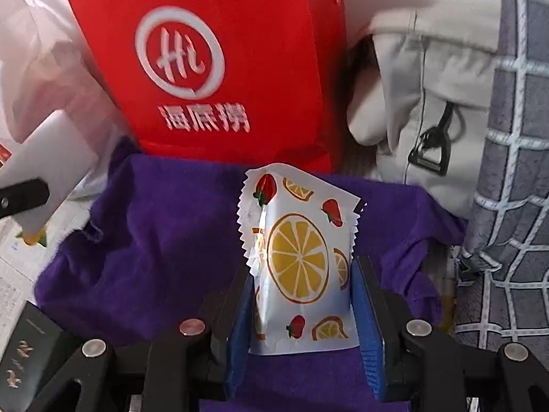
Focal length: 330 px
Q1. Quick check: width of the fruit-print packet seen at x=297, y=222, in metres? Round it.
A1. 0.04m

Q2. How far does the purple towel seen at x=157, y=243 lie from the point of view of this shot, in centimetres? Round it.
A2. 30cm

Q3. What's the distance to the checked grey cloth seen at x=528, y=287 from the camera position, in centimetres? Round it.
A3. 22cm

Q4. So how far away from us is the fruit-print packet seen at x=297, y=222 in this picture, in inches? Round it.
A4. 4in

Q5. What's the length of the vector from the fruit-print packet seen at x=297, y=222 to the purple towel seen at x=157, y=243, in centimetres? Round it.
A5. 24cm

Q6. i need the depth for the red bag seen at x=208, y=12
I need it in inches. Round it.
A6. 8in

